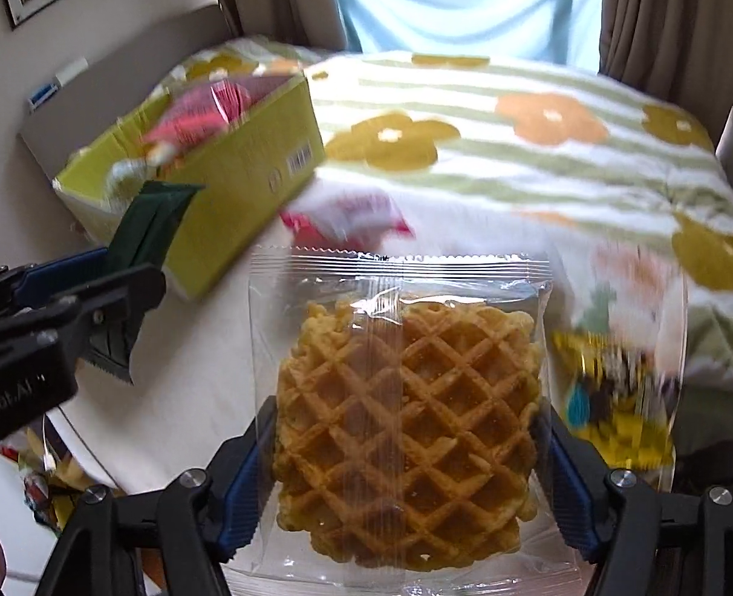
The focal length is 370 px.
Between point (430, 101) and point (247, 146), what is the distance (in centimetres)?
70.8

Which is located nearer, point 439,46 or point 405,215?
point 405,215

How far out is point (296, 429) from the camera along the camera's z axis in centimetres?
9.8

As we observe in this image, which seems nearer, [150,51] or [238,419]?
[238,419]

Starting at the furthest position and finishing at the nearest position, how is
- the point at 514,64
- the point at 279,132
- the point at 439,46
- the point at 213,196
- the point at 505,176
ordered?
the point at 439,46
the point at 514,64
the point at 505,176
the point at 279,132
the point at 213,196

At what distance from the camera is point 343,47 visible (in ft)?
4.434

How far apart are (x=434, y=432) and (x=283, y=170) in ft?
1.140

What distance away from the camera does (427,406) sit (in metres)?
0.092

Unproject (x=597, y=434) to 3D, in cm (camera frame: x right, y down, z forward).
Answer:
(12.2, 7.3, 16.1)

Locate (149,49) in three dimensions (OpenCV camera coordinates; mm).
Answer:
(-924, -1016, 1078)

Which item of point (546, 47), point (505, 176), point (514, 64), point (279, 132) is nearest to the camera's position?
point (279, 132)

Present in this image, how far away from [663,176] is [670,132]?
241 mm

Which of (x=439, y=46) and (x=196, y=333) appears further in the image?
(x=439, y=46)

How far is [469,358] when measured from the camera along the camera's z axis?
0.097m

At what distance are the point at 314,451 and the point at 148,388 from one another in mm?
280

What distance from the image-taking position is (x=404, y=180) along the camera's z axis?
68.6 centimetres

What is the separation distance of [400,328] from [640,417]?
6.43 inches

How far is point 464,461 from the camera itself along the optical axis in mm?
87

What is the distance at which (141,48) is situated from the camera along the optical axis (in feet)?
3.440

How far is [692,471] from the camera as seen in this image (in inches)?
16.67

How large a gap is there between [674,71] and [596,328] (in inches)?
48.33

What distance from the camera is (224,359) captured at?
0.299 m

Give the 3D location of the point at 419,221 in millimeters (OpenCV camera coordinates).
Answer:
(50, -74, 350)
